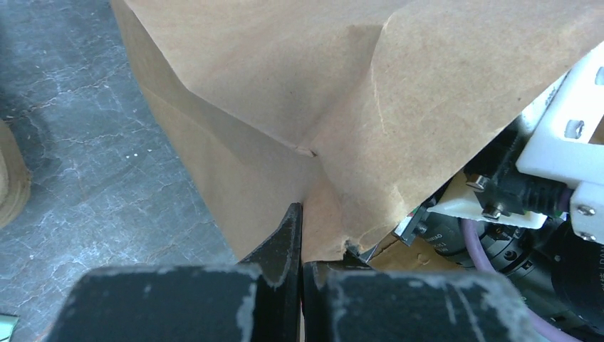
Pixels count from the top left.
[request] The spot at <389, 187> and the spot at <95, 174>: which one is nearer to the camera?
A. the spot at <389, 187>
B. the spot at <95, 174>
[reply] A
[request] Which sits further from the lens, the spot at <23, 37> or the spot at <306, 112>?
A. the spot at <306, 112>
B. the spot at <23, 37>
[reply] B
[request] Does the spot at <71, 65> sit beyond the 44 centimetres mark from the camera?
A. Yes
B. No
[reply] B
